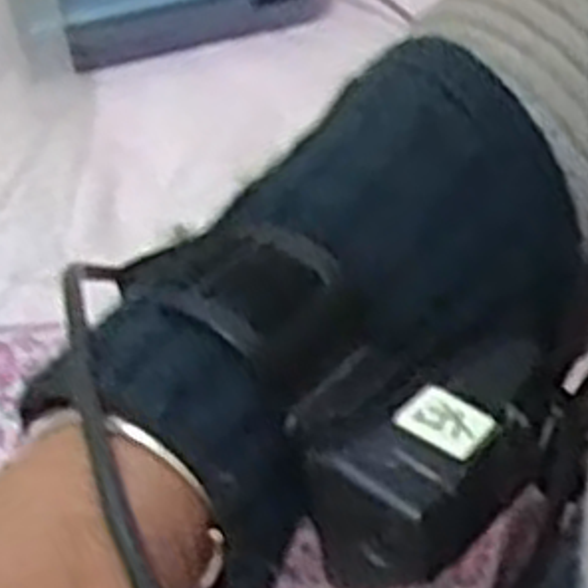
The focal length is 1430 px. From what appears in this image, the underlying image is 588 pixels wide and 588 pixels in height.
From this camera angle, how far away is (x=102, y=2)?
0.738 m

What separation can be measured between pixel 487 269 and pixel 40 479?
0.116 m

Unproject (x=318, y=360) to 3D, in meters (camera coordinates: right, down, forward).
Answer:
(0.005, 0.015, 0.317)

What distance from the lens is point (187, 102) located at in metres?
0.743

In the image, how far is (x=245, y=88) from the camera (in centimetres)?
75.4

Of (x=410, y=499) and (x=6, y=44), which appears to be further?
(x=6, y=44)

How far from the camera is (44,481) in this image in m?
0.290

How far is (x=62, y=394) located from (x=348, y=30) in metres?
0.491

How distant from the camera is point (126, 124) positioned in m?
0.724

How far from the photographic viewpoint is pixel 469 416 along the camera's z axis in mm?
305

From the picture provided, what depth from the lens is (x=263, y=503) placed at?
0.308 m

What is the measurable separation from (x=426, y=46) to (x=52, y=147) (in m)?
0.376

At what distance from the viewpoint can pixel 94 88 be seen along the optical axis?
0.733 meters

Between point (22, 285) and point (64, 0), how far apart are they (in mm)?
162

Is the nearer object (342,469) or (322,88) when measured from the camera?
(342,469)

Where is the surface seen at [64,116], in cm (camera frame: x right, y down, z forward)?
(-11.6, -8.9, 72.3)

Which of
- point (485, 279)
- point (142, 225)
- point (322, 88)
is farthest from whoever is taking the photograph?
point (322, 88)

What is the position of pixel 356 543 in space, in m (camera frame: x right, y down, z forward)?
(0.013, 0.051, 0.290)

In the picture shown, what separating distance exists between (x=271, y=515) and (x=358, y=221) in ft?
0.231

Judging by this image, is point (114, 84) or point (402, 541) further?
point (114, 84)

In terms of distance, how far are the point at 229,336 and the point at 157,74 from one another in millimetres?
458

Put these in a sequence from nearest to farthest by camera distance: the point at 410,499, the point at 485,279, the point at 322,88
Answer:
the point at 410,499 < the point at 485,279 < the point at 322,88

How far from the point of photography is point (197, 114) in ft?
2.422
